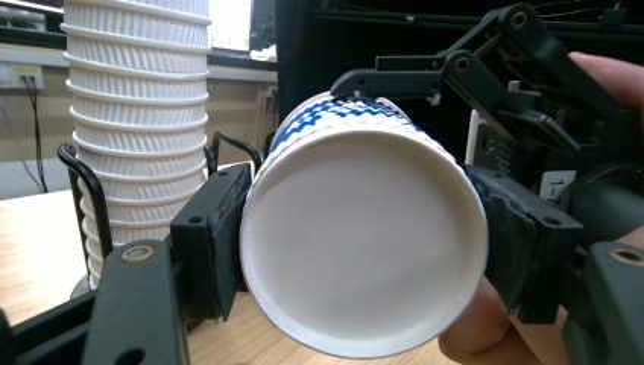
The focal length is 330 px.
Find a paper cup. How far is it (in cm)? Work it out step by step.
Pixel: (363, 231)
Edge pixels: (256, 181), (476, 287)
Span in the image = sqrt((476 - 256)^2 + (287 - 181)^2) = 244 px
Real span ≈ 6.0 cm
Depth = focal length * real span / span in the image = 330 * 6.0 / 244 = 8.1 cm
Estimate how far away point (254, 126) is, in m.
1.916
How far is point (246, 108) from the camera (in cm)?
183.1
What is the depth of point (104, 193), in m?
0.188
